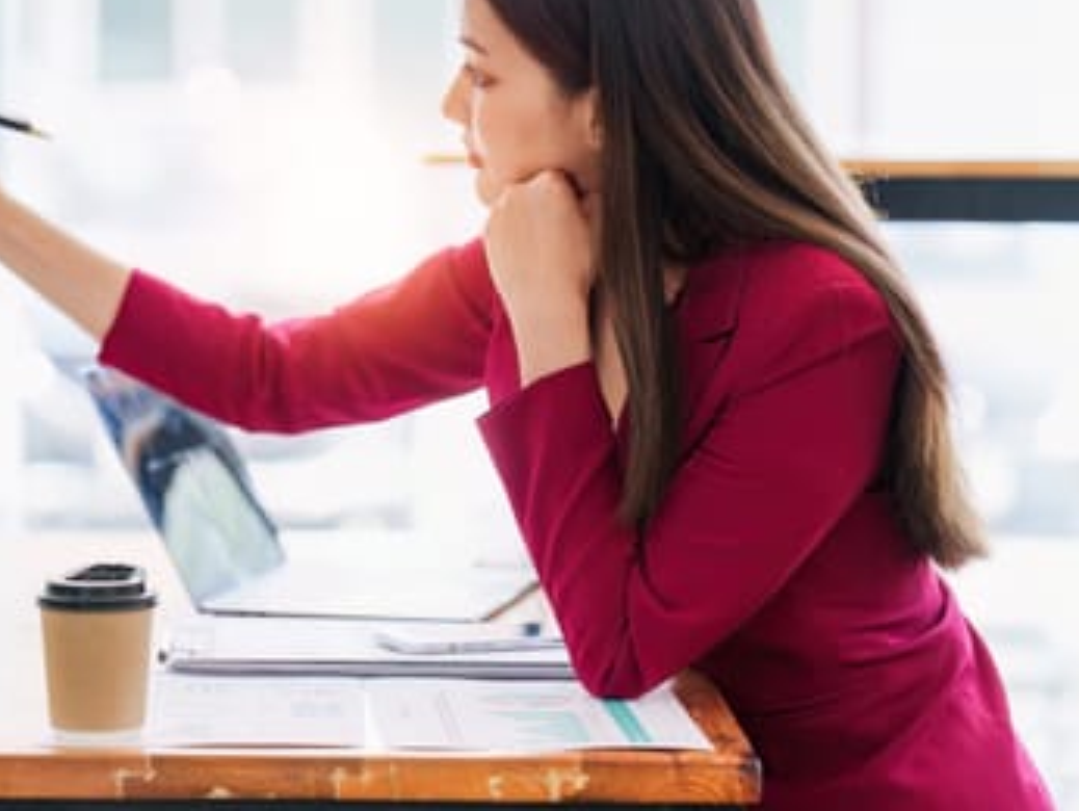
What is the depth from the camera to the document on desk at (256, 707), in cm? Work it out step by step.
Edge pixels: (149, 710), (366, 713)
Actual span across the view ≈ 16.8 cm
Apparent span = sqrt((366 - 149)^2 + (713 - 710)^2) = 217 px
Focal length ≈ 3660 px
Depth = focal length * actual span / apparent span = 3660 * 16.8 / 217 = 283.4 cm
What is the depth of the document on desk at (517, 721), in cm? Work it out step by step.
Edge pixels: (368, 715), (691, 717)
Actual span across the view ≈ 25.0 cm
Apparent span = sqrt((691 - 368)^2 + (717 - 715)^2) = 323 px
Depth = focal length * actual span / apparent span = 3660 * 25.0 / 323 = 283.3 cm
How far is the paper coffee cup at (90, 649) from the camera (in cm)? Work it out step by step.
Edge pixels: (97, 562), (96, 736)
Actual span across the view ≈ 13.0 cm
Apparent span = sqrt((97 - 96)^2 + (736 - 562)^2) = 174 px
Depth = focal length * actual span / apparent span = 3660 * 13.0 / 174 = 273.4 cm
